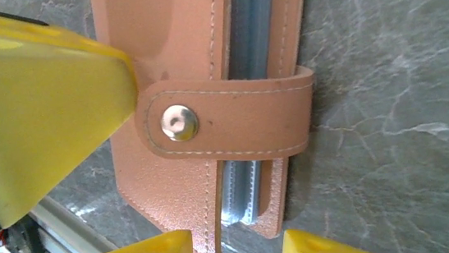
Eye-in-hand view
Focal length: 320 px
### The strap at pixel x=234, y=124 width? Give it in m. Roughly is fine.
About 0.02 meters.

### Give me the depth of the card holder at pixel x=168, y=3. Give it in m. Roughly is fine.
0.09 meters or so.

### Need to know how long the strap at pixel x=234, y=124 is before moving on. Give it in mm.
Best guess, 47 millimeters.

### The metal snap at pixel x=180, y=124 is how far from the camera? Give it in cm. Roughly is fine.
8 centimeters from the camera.

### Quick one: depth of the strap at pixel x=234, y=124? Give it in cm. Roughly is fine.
About 8 centimeters.

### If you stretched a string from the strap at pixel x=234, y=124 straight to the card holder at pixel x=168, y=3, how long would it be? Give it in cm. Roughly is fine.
Roughly 4 centimeters in a straight line.

